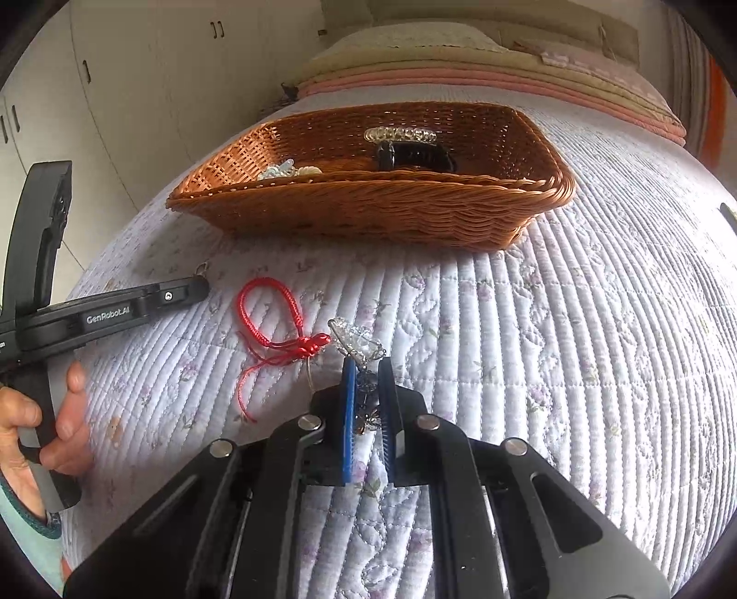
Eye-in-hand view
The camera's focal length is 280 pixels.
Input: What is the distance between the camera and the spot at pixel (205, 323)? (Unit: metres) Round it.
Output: 0.17
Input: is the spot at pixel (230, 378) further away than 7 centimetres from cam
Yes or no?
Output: yes
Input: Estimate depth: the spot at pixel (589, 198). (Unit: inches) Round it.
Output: 8
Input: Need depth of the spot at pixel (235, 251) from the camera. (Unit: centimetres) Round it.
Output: 22
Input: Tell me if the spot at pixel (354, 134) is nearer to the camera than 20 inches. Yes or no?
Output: yes
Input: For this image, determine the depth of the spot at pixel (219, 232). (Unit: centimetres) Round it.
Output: 24
